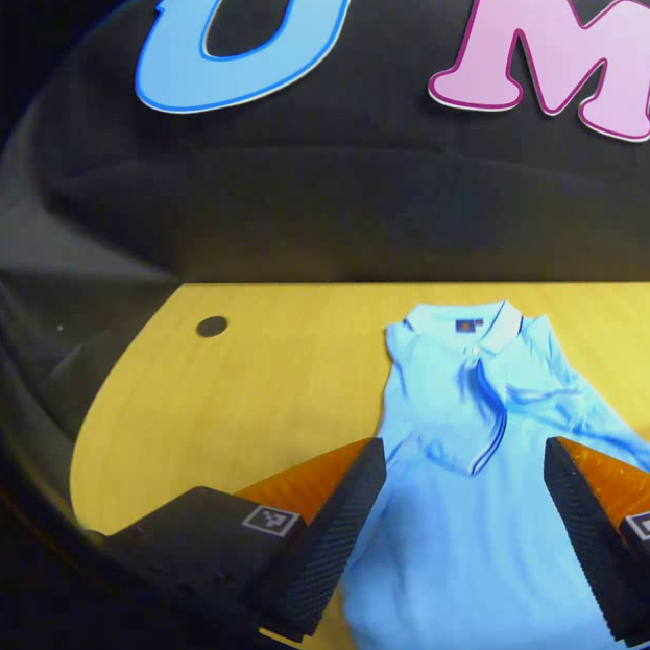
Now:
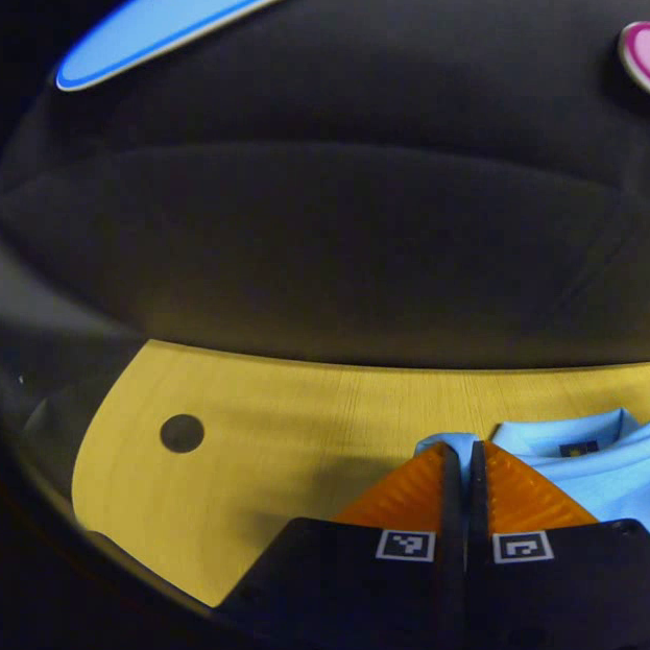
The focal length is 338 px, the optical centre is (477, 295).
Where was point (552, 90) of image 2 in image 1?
[401, 117]
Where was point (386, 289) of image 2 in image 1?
[345, 213]
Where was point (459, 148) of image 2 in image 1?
[368, 146]
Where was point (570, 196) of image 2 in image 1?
[420, 160]
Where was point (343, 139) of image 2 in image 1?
[323, 146]
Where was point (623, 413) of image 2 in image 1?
[504, 304]
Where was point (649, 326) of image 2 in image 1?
[507, 236]
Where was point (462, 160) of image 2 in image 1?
[370, 150]
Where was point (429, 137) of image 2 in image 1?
[356, 142]
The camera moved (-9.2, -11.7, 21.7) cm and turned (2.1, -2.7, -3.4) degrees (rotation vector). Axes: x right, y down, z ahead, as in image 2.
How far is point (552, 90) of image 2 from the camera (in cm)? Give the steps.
In image 1: (401, 117)
Lens distortion: too large to triangulate
Depth ≈ 12.6 cm
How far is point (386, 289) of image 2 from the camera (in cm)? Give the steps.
In image 1: (345, 213)
Lens distortion: too large to triangulate
Depth ≈ 21.6 cm
